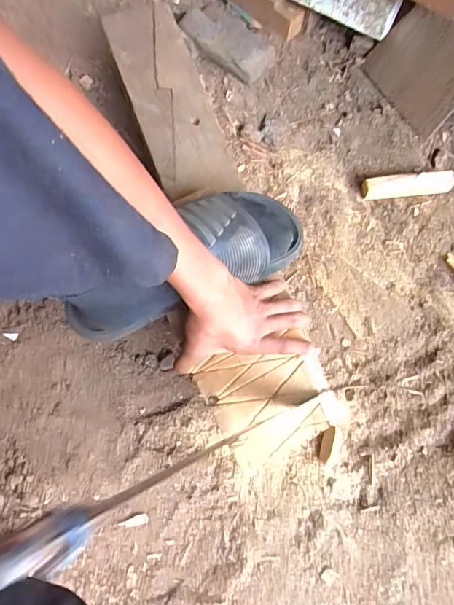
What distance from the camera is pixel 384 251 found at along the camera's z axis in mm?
622

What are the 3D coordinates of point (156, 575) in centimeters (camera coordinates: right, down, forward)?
(-7.9, 30.7, 48.2)

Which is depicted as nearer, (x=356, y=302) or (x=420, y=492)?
(x=420, y=492)

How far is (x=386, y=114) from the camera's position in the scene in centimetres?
69.2

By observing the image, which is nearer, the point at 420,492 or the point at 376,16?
the point at 420,492

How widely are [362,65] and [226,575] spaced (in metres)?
0.771

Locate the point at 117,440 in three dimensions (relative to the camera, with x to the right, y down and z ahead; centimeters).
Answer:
(-13.5, 17.1, 53.6)

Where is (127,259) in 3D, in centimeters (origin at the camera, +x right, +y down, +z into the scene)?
(-6.0, -2.6, 26.4)

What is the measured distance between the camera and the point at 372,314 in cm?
58.9

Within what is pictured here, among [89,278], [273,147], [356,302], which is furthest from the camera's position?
[273,147]

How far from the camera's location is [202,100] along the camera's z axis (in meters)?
0.594

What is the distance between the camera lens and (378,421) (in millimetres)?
542

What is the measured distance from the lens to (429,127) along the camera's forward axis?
0.663m

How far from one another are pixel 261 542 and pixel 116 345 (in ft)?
0.972

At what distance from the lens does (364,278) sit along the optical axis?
60.9 centimetres

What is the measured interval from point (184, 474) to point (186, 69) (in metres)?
0.537

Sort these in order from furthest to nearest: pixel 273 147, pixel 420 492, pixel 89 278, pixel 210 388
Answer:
pixel 273 147, pixel 420 492, pixel 210 388, pixel 89 278

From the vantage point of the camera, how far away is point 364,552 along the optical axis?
0.493 m

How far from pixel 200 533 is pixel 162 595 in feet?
0.238

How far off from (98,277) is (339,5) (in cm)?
60.1

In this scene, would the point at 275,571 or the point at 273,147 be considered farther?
the point at 273,147

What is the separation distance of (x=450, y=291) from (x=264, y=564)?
42.4 centimetres

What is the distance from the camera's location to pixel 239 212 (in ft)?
1.501
